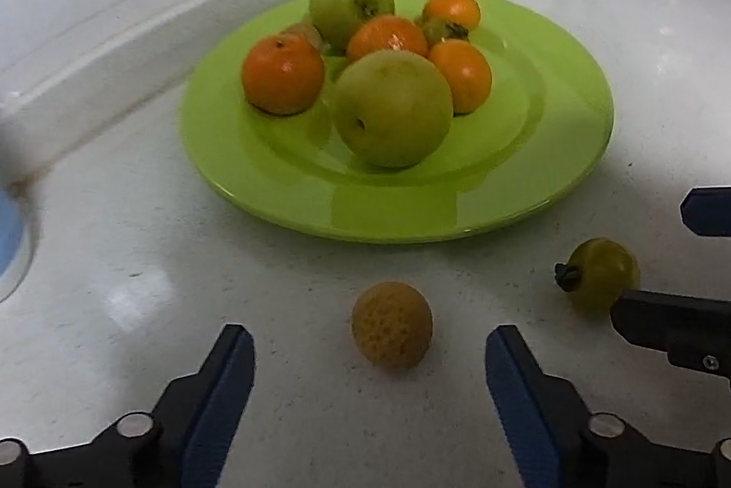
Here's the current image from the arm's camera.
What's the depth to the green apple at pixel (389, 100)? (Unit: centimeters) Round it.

About 18 cm.

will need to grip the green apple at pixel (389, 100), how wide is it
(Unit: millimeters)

About 49 mm.

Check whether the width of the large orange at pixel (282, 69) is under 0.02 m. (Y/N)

N.

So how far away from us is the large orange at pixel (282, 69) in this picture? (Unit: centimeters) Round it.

About 22 cm.

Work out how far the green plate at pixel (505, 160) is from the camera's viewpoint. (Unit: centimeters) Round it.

About 20 cm.

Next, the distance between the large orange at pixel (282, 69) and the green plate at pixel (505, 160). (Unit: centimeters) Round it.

About 11 cm.

